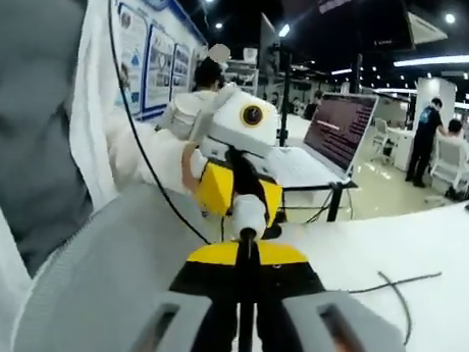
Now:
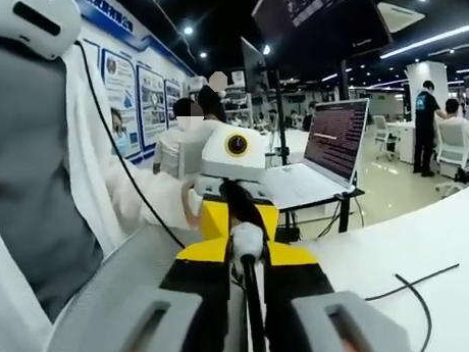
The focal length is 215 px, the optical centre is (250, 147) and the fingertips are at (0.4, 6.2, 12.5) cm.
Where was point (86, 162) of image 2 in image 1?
[89, 106]
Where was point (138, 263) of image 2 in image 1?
[127, 222]
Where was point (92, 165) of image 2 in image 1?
[94, 111]
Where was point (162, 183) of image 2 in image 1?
[164, 140]
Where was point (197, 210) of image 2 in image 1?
[199, 172]
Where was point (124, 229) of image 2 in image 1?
[117, 183]
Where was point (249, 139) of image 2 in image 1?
[265, 112]
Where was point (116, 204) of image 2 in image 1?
[112, 156]
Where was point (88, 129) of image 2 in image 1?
[97, 71]
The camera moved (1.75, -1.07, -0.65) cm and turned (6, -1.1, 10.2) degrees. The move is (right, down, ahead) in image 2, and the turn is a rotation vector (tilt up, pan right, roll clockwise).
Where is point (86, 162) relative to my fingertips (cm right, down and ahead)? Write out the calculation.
In image 1: (89, 106)
Lens distortion: too large to triangulate
Estimated depth ≈ 21.9 cm
Right of the camera ≈ -21.3 cm
Down from the camera ≈ 2.0 cm
Offset = (right, down, depth) - fingertips = (-21.3, 2.0, 21.9) - (0.4, 6.2, 12.5) = (-21.7, -4.2, 9.4) cm
Is that point where the fingertips would close? no
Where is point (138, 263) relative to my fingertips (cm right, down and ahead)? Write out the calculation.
In image 1: (127, 222)
Lens distortion: too large to triangulate
Estimated depth ≈ 21.9 cm
Right of the camera ≈ -14.4 cm
Down from the camera ≈ 15.0 cm
Offset = (right, down, depth) - fingertips = (-14.4, 15.0, 21.9) - (0.4, 6.2, 12.5) = (-14.8, 8.8, 9.4) cm
Is that point where the fingertips would close? no
